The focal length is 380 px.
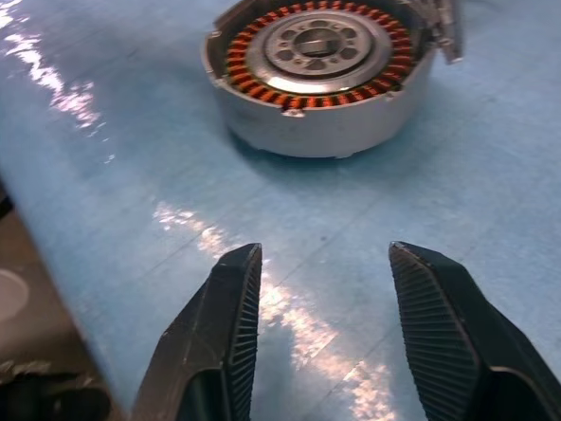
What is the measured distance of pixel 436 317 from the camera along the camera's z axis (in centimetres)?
7.3

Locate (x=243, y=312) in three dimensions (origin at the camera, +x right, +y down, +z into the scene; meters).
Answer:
(-0.007, 0.020, 0.072)

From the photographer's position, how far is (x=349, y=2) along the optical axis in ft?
0.59

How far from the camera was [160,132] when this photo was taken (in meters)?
0.18

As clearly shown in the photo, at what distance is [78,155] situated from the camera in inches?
7.14

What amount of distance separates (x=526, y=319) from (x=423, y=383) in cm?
5.6

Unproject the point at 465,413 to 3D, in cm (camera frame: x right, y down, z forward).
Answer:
(3.2, 3.5, 6.3)

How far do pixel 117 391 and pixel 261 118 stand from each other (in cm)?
10.5

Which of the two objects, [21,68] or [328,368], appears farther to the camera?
[21,68]

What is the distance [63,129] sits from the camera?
0.20 m

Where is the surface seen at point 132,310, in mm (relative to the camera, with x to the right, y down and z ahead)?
(-52, 35, 131)

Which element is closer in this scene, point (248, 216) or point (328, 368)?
point (328, 368)

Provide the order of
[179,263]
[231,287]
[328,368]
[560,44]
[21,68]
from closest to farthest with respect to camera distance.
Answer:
[231,287], [328,368], [179,263], [560,44], [21,68]

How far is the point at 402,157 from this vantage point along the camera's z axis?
0.16m

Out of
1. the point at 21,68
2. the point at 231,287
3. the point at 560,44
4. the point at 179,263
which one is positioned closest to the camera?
the point at 231,287

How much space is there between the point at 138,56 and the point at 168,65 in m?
0.03

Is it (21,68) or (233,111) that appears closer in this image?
(233,111)

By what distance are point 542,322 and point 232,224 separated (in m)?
0.11

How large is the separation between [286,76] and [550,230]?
11.5 cm

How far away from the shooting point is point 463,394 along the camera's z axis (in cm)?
6.3

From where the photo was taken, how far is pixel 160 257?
0.466ft

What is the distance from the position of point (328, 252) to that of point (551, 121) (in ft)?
0.37

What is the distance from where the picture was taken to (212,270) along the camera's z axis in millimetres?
87
